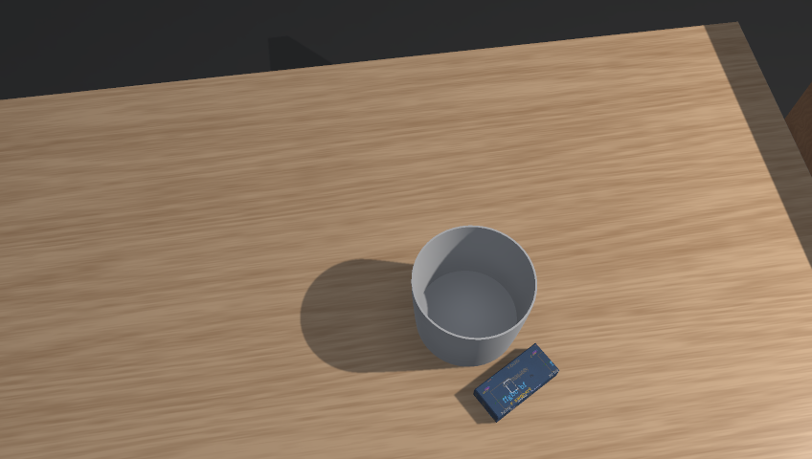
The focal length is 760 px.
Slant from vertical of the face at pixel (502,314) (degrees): 90
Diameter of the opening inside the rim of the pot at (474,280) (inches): 3.9
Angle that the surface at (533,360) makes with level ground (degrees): 0
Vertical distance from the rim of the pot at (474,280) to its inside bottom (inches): 3.0
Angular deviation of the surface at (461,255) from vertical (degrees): 4
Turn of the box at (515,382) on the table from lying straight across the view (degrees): 37
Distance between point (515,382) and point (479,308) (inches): 3.0
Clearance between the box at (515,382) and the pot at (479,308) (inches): 0.4
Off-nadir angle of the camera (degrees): 29
